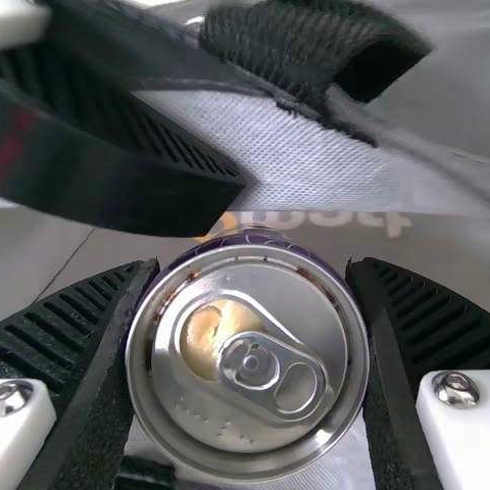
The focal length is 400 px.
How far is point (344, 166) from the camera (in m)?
0.115
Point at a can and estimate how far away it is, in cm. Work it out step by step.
Location: (197, 408)
Edges: (193, 249), (297, 467)
Span in the image = √((297 - 193)² + (467 - 249)²) = 242 px
Real span ≈ 5.6 cm
Distance = focal length · real span / span in the image = 400 · 5.6 / 242 = 9.3 cm
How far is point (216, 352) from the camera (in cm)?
9.2
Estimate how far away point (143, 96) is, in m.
0.109
